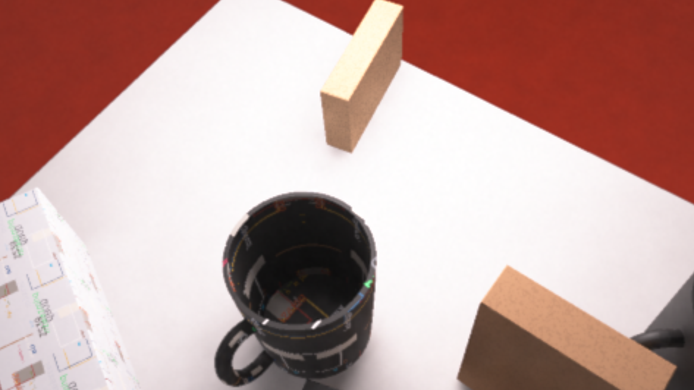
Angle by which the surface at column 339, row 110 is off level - 90 degrees
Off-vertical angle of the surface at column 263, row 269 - 3 degrees
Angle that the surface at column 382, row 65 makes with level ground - 90 degrees
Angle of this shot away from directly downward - 32 degrees
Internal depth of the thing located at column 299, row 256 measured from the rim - 9.7cm
